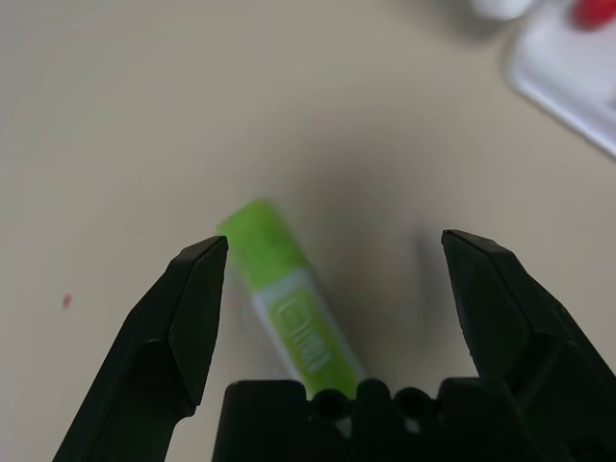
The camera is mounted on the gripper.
The surface at (x=269, y=296) and the surface at (x=149, y=385): which one is nearer to the camera?
the surface at (x=149, y=385)

Of the two, the highlighter at (x=290, y=297) and the surface at (x=22, y=424), which one is farther back?
the surface at (x=22, y=424)

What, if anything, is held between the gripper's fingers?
The gripper's fingers are open and don't appear to be holding anything.

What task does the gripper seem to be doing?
Reaching to pick up a green stick-shaped object

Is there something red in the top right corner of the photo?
Yes, there is something red in the top right corner.

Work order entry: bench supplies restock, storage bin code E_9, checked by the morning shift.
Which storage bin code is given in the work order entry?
The storage bin code is E_9.

